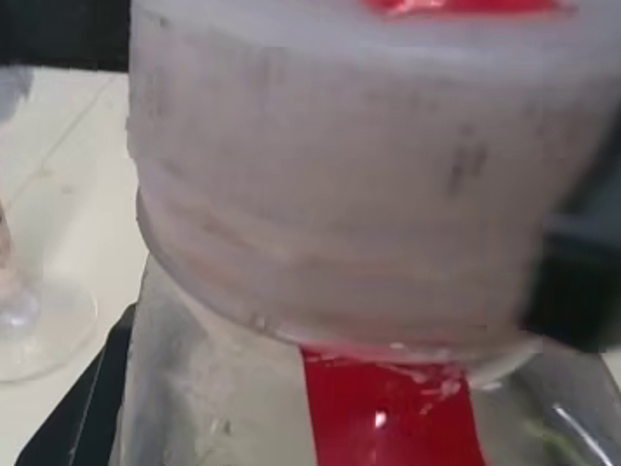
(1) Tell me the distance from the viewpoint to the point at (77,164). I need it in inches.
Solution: 16.2
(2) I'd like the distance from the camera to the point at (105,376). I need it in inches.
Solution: 2.7
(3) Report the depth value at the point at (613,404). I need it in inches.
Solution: 2.7
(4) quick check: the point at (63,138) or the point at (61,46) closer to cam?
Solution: point at (61,46)
